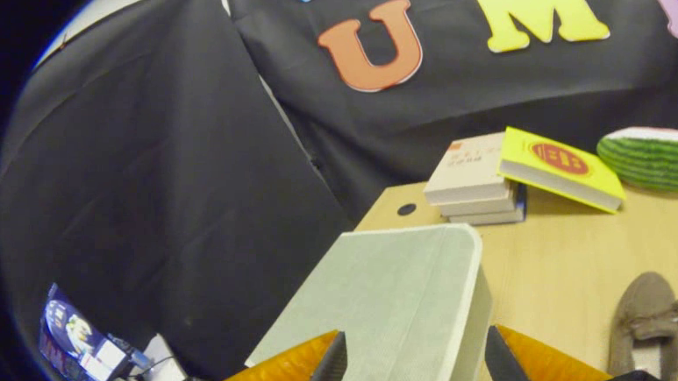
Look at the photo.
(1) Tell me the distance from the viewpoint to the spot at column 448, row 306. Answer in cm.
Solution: About 20.8cm
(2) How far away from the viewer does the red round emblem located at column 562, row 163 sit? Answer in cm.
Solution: About 41.3cm
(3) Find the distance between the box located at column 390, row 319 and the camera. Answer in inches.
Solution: About 9.0in
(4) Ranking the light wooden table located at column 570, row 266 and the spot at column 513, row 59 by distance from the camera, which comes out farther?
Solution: The spot at column 513, row 59
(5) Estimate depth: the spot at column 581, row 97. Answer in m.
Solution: About 0.489m
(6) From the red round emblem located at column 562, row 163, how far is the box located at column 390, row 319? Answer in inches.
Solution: About 18.3in
